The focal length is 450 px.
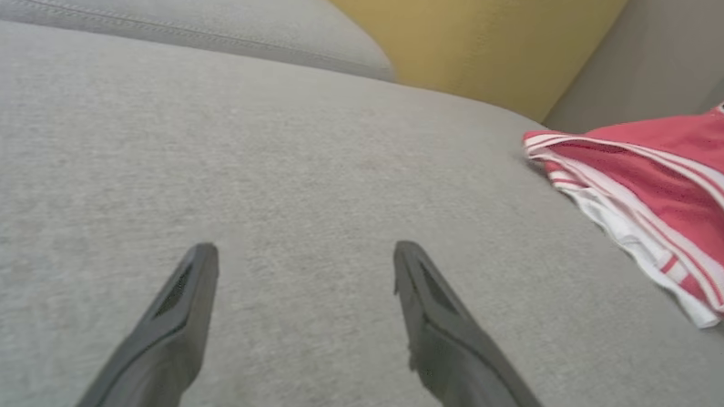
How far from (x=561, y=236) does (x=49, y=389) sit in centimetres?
28.9

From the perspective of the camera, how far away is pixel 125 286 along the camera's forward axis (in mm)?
116

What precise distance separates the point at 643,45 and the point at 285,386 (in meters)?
0.848

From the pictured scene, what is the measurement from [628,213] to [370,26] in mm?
606

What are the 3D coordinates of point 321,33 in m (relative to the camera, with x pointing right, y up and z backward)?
(-0.055, 0.230, -0.612)

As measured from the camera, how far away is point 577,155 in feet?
1.257

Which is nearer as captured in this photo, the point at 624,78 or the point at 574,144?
the point at 574,144

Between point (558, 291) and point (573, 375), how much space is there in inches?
2.25

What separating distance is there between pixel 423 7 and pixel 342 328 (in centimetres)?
70.7

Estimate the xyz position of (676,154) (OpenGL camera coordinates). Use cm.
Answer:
(22.8, 3.5, -35.2)

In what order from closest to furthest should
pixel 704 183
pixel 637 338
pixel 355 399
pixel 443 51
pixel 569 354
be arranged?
1. pixel 355 399
2. pixel 569 354
3. pixel 637 338
4. pixel 704 183
5. pixel 443 51

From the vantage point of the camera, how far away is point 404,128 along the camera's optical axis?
0.331 meters

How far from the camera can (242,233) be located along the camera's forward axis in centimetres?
15.6

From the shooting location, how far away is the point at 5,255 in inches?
4.12

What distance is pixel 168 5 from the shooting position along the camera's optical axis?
45.5cm

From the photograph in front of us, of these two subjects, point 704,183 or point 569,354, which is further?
point 704,183

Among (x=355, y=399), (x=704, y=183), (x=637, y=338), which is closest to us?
(x=355, y=399)

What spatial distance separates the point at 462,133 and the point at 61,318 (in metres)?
0.345

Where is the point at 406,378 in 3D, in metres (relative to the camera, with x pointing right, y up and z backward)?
(0.014, -0.055, -0.141)

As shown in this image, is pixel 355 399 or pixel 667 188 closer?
pixel 355 399

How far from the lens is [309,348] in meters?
0.131

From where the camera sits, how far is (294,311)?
13.9 cm

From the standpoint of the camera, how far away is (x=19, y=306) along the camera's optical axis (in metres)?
0.097
